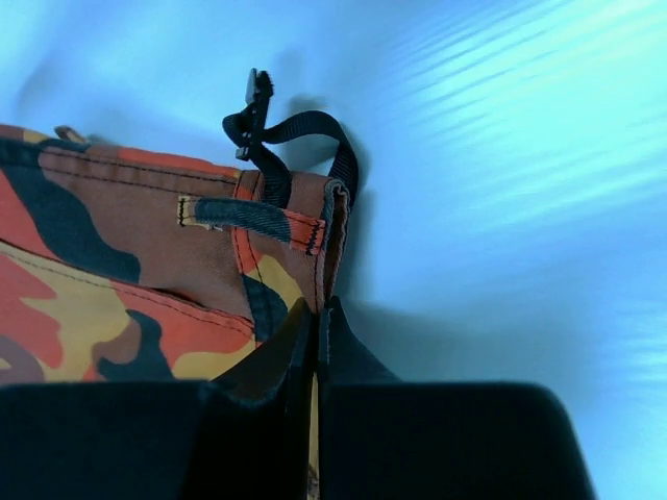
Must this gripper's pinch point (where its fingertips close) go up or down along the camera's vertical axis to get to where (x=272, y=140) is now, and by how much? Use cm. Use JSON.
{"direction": "up", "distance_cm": 5.8}

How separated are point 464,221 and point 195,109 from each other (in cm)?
11.8

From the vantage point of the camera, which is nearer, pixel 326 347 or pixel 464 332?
pixel 326 347

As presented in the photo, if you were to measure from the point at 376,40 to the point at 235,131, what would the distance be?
5.4 cm

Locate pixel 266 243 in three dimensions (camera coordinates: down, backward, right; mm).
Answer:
(-3, -140, -23)

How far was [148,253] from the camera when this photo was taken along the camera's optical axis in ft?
0.538

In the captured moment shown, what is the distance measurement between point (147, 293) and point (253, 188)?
0.071 m

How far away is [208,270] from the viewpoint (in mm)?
155

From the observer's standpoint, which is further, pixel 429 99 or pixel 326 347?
pixel 429 99

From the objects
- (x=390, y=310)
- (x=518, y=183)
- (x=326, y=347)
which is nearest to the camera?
(x=326, y=347)

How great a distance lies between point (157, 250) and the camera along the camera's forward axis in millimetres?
162

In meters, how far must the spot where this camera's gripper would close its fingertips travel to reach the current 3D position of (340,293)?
0.009

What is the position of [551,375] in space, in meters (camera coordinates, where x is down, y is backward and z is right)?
(0.037, -0.124, 0.066)

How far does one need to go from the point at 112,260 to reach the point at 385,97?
0.421 ft

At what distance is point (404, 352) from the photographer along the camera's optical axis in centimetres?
14.5

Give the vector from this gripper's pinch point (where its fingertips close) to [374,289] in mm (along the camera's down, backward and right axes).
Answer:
(-6, 3, 19)

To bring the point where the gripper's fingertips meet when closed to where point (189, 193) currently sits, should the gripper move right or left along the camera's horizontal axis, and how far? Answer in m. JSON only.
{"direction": "left", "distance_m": 0.048}

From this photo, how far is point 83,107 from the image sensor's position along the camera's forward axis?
0.671 ft

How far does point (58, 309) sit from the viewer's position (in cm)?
19.4

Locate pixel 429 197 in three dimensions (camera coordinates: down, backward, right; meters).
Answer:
(-0.018, -0.131, 0.030)

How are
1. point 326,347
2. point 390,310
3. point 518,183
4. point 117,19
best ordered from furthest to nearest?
point 117,19 > point 390,310 > point 518,183 > point 326,347

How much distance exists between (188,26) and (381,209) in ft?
0.358

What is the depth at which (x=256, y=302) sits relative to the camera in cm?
15.1

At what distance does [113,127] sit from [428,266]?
164 mm

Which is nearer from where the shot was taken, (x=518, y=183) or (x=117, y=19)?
(x=518, y=183)

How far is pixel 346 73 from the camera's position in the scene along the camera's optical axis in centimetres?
13.6

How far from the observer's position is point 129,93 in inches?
7.34
